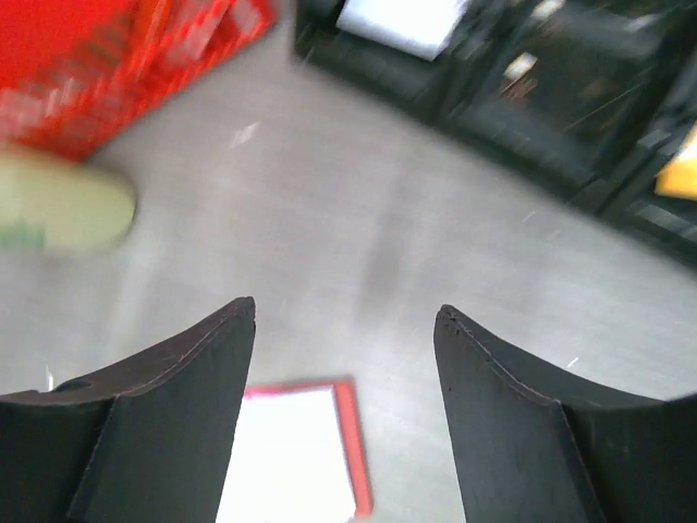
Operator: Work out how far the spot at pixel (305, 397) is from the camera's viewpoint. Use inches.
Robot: Somewhere near 13.2in.
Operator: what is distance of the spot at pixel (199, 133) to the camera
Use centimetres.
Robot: The camera is 36.5cm from the spot at pixel (199, 133).
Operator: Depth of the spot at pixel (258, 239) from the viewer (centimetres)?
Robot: The camera is 35.0cm from the spot at pixel (258, 239).
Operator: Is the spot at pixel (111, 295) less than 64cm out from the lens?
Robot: Yes.
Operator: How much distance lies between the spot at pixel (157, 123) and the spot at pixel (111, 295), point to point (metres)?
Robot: Somewhere around 0.158m.
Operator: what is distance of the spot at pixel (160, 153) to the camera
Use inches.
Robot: 14.7in or so.
